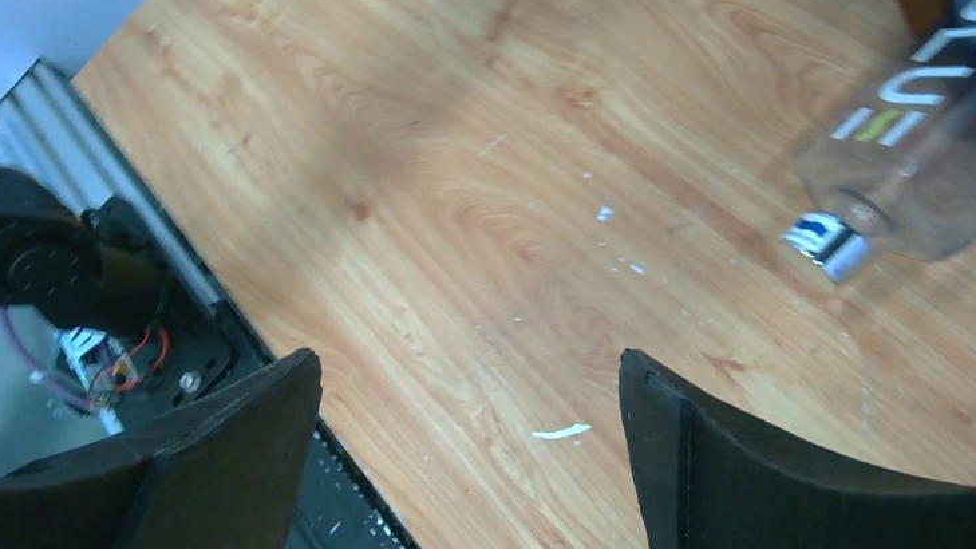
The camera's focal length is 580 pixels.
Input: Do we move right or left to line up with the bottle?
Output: right
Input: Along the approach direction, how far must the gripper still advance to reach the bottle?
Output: ~103 mm
